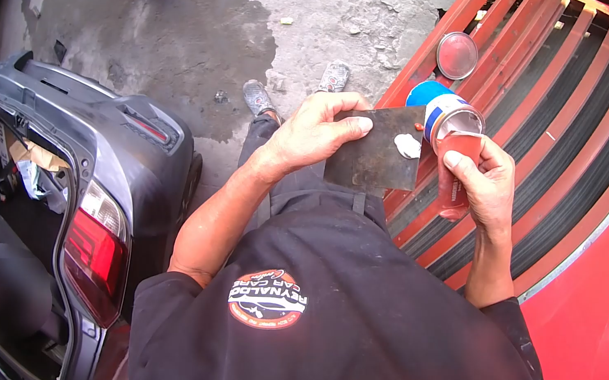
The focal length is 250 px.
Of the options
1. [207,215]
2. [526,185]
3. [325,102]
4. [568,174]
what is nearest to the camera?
[325,102]

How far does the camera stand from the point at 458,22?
1.706 feet

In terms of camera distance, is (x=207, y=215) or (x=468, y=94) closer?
(x=207, y=215)

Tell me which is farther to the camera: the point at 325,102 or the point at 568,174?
the point at 568,174

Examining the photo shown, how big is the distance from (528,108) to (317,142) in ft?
2.695

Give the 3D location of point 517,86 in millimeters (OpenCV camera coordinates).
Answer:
(899, -452, 729)

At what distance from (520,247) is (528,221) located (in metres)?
0.111

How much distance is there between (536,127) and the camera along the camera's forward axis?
63.7cm

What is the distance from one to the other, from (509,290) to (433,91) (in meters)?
0.543

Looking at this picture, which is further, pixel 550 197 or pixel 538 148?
pixel 538 148

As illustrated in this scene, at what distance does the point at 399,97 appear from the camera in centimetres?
68.9

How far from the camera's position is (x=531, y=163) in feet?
1.810

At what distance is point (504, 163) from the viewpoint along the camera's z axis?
0.215m

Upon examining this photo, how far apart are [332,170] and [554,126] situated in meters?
0.778

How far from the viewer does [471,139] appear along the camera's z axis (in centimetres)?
22.9

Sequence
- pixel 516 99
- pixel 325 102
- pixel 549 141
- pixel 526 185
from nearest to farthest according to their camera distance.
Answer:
pixel 325 102, pixel 549 141, pixel 526 185, pixel 516 99

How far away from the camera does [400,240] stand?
3.165ft

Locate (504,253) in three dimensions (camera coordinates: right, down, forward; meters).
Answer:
(0.258, 0.087, 0.249)

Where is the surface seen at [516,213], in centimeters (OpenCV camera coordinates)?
(71.3, 8.5, 63.2)

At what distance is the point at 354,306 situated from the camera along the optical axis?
21.1 cm

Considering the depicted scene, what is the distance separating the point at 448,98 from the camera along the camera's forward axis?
55.5 centimetres

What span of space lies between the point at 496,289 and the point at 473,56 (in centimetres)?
69.5

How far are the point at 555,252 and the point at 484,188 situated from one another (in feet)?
1.977
